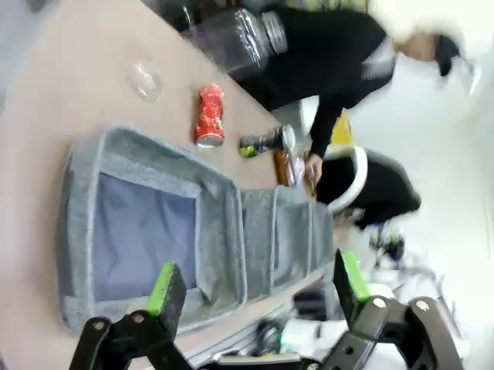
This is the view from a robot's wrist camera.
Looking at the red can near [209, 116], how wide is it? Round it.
The physical width of the red can near [209, 116] comes out to 0.05 metres.
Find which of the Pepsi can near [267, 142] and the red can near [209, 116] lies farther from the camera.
For the Pepsi can near [267, 142] versus the red can near [209, 116], the deeper object is the Pepsi can.
